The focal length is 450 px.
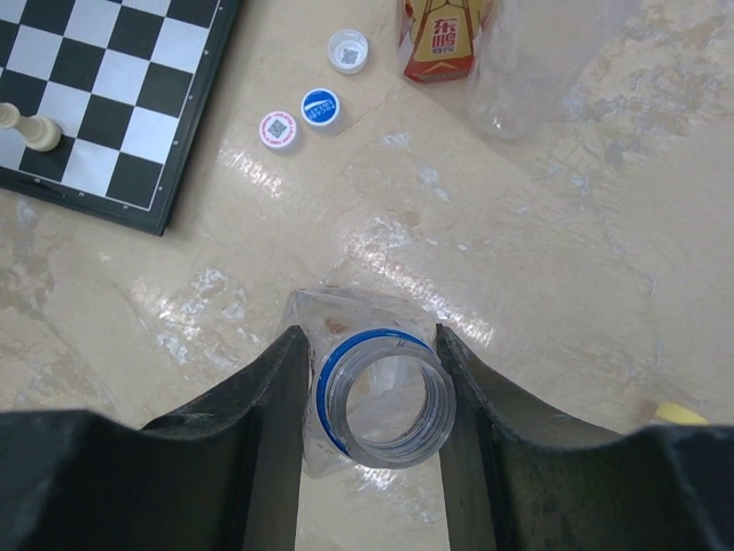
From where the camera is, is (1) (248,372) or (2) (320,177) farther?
(2) (320,177)

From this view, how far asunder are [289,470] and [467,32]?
10.65 inches

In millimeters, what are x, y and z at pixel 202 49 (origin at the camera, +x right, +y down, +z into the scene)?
(-129, -172, 331)

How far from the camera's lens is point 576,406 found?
32.4 cm

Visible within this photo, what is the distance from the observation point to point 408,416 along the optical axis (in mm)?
122

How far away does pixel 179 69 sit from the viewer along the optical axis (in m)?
0.33

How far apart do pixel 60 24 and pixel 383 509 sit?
434 millimetres

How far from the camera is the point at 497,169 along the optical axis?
337mm

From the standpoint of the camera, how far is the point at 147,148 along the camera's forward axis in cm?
32.9

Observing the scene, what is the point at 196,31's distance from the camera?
332 mm

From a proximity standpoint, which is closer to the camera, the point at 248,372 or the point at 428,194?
the point at 248,372

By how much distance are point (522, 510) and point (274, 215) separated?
0.31 m

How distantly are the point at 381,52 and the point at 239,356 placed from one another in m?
0.26

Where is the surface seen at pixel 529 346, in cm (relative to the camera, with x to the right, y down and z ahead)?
(11.2, 4.6, 32.9)

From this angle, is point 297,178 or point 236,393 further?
point 297,178

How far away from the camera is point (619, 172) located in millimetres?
333

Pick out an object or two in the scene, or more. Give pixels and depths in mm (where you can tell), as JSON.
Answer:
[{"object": "white cap", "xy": [349, 52], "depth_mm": 339}, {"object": "clear bottle", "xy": [539, 69]}, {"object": "open bottle", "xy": [384, 401], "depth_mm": 124}, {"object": "red-label bottle", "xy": [440, 40], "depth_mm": 280}]

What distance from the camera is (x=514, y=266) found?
0.33 meters
